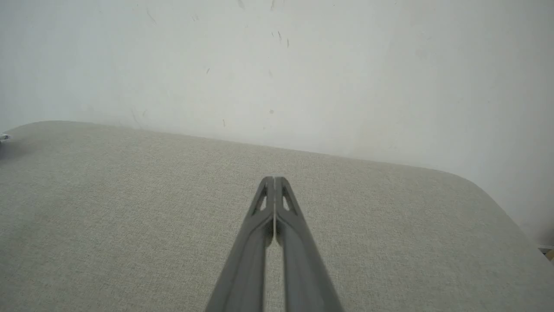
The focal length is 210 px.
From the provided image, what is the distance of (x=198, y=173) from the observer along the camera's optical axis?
350 mm

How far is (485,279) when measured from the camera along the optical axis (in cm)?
23.3

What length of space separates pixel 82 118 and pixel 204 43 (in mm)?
493

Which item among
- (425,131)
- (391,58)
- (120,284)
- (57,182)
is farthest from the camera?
(425,131)

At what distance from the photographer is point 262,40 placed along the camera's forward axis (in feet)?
1.433

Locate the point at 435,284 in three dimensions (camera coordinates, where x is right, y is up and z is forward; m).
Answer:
(0.172, -0.122, 0.225)

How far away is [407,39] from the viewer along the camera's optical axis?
39.4cm

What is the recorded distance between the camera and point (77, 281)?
200 millimetres

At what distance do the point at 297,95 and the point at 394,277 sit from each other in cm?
40.1

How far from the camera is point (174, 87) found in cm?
52.8

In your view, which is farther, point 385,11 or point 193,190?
point 385,11

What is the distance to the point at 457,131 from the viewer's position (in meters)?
0.473

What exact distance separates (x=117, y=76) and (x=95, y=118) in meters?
0.190

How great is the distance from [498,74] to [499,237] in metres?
0.327

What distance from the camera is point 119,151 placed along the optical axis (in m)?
0.392

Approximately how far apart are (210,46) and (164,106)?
8.41 inches

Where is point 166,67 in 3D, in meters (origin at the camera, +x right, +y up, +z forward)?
(-0.268, 0.250, 0.503)

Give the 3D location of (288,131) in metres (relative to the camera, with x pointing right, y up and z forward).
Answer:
(0.027, 0.106, 0.546)

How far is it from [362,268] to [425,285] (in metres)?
0.068

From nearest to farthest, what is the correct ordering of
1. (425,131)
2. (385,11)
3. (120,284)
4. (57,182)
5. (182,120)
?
(120,284), (57,182), (385,11), (425,131), (182,120)

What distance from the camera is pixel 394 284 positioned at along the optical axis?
222 millimetres

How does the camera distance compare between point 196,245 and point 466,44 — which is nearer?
point 196,245

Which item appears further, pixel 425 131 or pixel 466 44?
pixel 425 131
